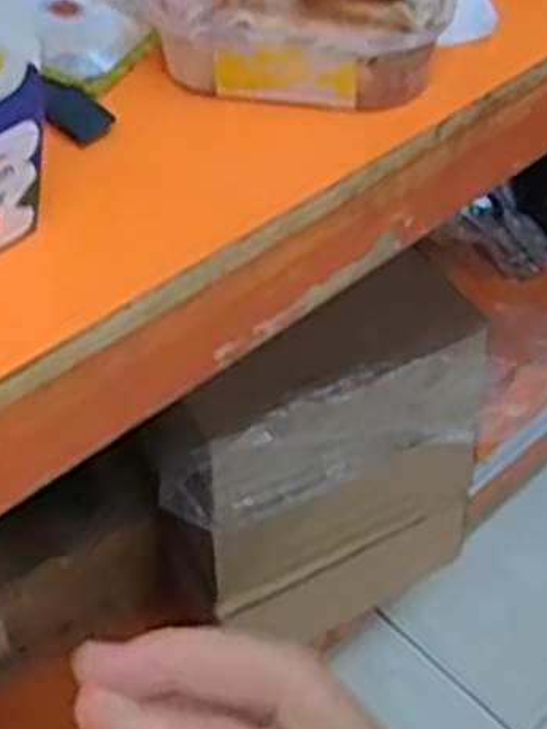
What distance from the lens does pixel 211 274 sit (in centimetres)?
49.1

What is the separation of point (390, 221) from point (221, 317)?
10.2cm

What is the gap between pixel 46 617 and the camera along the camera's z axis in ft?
3.382

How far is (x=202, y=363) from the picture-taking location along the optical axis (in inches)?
20.13

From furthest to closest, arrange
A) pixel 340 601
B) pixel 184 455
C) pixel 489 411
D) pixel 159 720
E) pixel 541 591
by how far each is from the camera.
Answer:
pixel 541 591, pixel 340 601, pixel 489 411, pixel 184 455, pixel 159 720

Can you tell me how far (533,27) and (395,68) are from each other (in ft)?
2.333

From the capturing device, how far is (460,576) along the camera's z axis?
1.501 meters

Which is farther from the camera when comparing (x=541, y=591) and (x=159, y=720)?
(x=541, y=591)

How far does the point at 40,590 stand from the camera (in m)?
1.022

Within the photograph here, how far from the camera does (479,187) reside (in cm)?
59.9

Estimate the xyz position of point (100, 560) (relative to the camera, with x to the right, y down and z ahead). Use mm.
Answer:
(-150, 168, 1043)

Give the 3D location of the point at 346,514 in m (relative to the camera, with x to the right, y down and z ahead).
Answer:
(0.063, 0.128, 1.030)

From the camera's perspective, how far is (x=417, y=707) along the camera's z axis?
3.985 ft

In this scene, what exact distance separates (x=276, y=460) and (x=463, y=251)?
55.3 cm

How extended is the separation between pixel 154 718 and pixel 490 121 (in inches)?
16.31

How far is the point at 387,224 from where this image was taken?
21.69 inches

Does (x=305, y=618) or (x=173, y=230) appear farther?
(x=305, y=618)

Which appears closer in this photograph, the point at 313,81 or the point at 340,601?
the point at 313,81

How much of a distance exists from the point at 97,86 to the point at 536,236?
0.952 m

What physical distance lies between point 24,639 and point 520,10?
77.4cm

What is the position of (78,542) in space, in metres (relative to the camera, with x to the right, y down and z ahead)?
(-0.169, 0.152, 1.038)

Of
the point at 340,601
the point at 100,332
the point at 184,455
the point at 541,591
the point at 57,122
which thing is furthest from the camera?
the point at 541,591

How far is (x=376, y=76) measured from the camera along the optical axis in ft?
1.744
